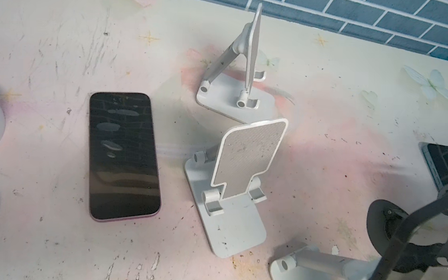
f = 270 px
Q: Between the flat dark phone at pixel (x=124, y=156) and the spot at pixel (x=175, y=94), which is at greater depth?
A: It's the spot at pixel (x=175, y=94).
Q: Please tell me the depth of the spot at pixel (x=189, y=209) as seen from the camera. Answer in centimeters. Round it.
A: Roughly 29 centimeters from the viewpoint.
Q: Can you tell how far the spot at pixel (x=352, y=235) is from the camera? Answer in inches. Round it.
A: The camera is 14 inches from the spot at pixel (x=352, y=235).
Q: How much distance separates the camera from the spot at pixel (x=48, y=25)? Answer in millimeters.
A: Somewhere near 359 millimeters.
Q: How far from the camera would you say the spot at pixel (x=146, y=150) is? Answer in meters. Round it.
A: Estimated at 0.30 meters.
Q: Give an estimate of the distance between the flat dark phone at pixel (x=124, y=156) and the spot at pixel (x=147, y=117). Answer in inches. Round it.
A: Best guess: 2 inches.
